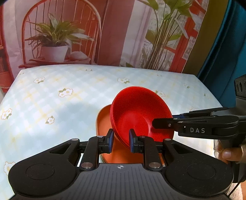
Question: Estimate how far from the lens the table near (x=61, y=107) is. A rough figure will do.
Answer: 26 cm

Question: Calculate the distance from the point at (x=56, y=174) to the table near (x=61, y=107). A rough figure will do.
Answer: 25 cm

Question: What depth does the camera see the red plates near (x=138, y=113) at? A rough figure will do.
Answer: 21 cm

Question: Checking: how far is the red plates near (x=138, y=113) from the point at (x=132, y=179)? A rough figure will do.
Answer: 16 cm

